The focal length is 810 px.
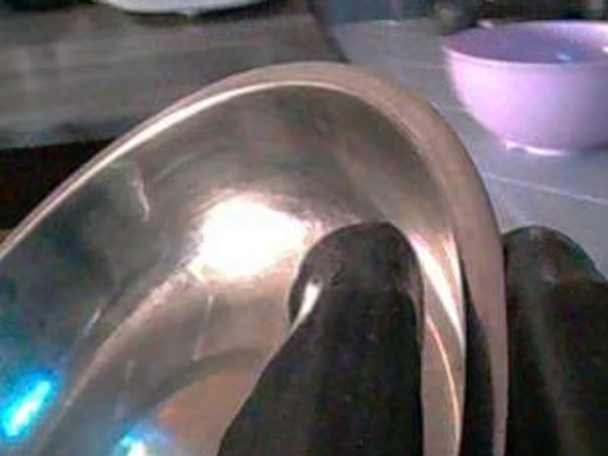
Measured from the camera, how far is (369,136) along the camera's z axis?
0.134 m

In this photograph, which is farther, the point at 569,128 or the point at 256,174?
the point at 569,128

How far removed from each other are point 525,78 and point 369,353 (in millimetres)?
398

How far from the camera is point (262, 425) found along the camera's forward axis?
0.067 metres

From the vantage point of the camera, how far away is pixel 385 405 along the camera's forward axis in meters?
0.066

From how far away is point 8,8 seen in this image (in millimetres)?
1134

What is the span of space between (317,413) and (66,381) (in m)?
0.151

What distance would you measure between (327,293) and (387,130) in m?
0.051

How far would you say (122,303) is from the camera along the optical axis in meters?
0.202

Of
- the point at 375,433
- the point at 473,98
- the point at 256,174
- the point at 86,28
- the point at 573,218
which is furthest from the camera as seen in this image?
the point at 86,28

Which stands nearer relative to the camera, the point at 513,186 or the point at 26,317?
the point at 26,317

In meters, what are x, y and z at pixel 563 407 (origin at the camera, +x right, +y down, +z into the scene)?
(0.022, 0.015, 0.066)

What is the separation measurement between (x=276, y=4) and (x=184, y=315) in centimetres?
89.1

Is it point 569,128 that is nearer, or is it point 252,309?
point 252,309

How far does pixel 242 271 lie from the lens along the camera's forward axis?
7.22 inches

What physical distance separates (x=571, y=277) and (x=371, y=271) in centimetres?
2.1

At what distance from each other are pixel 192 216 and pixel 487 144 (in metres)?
0.338

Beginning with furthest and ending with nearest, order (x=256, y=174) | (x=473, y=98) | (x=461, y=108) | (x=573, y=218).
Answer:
(x=461, y=108), (x=473, y=98), (x=573, y=218), (x=256, y=174)

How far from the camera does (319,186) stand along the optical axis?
0.160 metres

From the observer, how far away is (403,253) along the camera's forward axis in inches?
3.39

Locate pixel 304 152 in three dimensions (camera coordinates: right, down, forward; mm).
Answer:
(0, -15, 160)

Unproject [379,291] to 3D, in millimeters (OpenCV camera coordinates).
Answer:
(7, 6, 77)

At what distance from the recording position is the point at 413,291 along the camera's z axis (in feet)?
0.267
